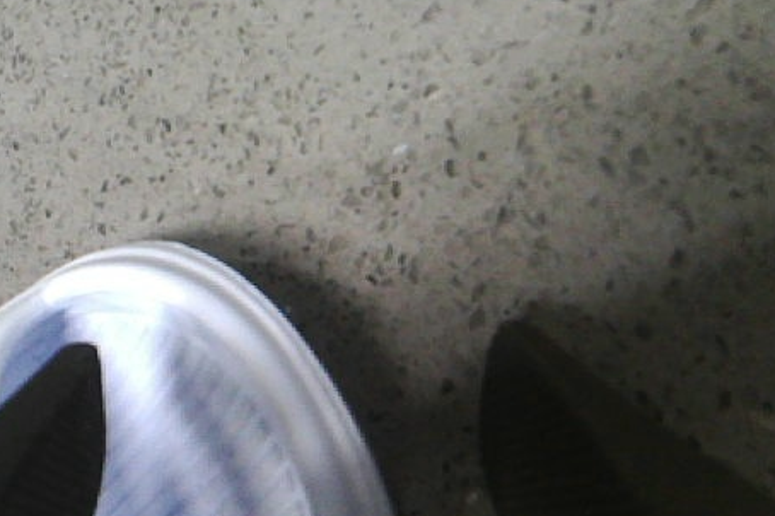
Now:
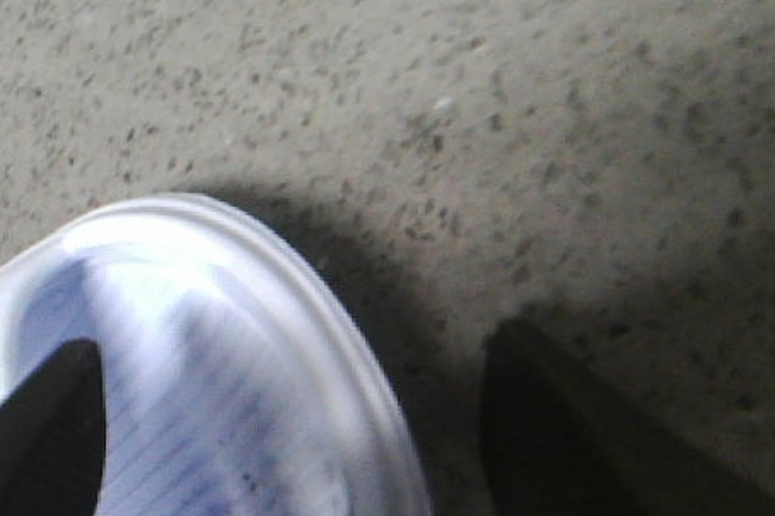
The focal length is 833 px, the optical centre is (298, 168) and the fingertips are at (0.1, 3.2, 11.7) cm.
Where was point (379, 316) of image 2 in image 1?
[343, 363]
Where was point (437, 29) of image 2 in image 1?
[394, 77]
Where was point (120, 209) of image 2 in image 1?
[96, 259]
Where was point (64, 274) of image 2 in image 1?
[43, 324]
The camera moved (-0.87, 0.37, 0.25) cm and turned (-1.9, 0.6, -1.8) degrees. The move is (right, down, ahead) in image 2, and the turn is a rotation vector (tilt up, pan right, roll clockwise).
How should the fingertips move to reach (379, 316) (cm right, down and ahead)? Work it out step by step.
Match in image 1: (343, 363)
Lens distortion: small
With the camera's turn undone = (343, 363) rotated by (1.9, -0.6, 1.8) degrees = (328, 335)
Shift in x = 328 − 379 = -51 px
Pixels from centre = 328 − 298 = 30 px
Depth = (focal length × move right − pixels from centre × move ahead) ÷ shift = (833 × (-0.87) − 30 × 0.25) ÷ (-51) = (-724.71 − 7.5) ÷ (-51) = -732.21 ÷ (-51) = 14.4 cm
Right of the camera = (x − centre x) × depth ÷ focal length = (379 − 298) × 14.4 ÷ 833 = 1.4 cm
Down from the camera = (y − centre y) × depth ÷ focal length = (316 − 168) × 14.4 ÷ 833 = 2.6 cm
From the fingertips = (right, down, depth) − fingertips = (1.4, 2.6, 14.4) − (0.1, 3.2, 11.7) = (1.3, -0.6, 2.7) cm
Would closing now pinch that exact spot? no
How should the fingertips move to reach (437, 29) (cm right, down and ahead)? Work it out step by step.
Match in image 1: (394, 77)
Lens distortion: small
With the camera's turn undone = (394, 77) rotated by (1.9, -0.6, 1.8) degrees = (389, 52)
Shift in x = 389 − 437 = -48 px
Pixels from centre = 389 − 298 = 91 px
Depth = (focal length × move right − pixels from centre × move ahead) ÷ shift = (833 × (-0.87) − 91 × 0.25) ÷ (-48) = (-724.71 − 22.75) ÷ (-48) = -747.46 ÷ (-48) = 15.6 cm
Right of the camera = (x − centre x) × depth ÷ focal length = (437 − 298) × 15.6 ÷ 833 = 2.6 cm
Down from the camera = (y − centre y) × depth ÷ focal length = (29 − 168) × 15.6 ÷ 833 = -2.6 cm
From the fingertips = (right, down, depth) − fingertips = (2.6, -2.6, 15.6) − (0.1, 3.2, 11.7) = (2.5, -5.8, 3.9) cm
Would closing now pinch that exact spot? no
